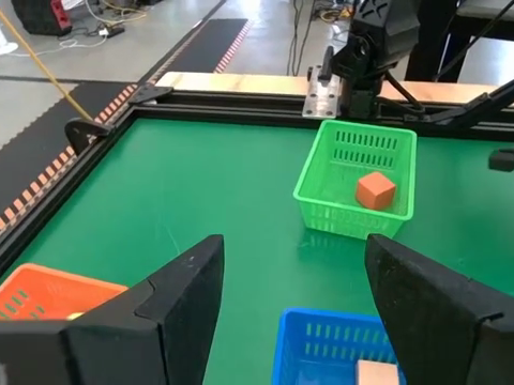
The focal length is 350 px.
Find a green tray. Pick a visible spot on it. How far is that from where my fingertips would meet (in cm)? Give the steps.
Where the fingertips would meet: at (295, 256), depth: about 11.0 cm
Green tray: at (330, 175), depth: about 44.0 cm
Forward = object depth - fingertip depth = 44.0 - 11.0 = 33.0 cm
Right of the fingertips: about 7.5 cm
Down from the fingertips: about -4.5 cm
Straight-line distance = sqrt(forward^2 + right^2 + down^2) = sqrt(33.0^2 + 7.5^2 + (-4.5)^2) = 34.1 cm
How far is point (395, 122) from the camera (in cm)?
50.0
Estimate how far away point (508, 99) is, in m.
0.438
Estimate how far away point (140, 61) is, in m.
2.780
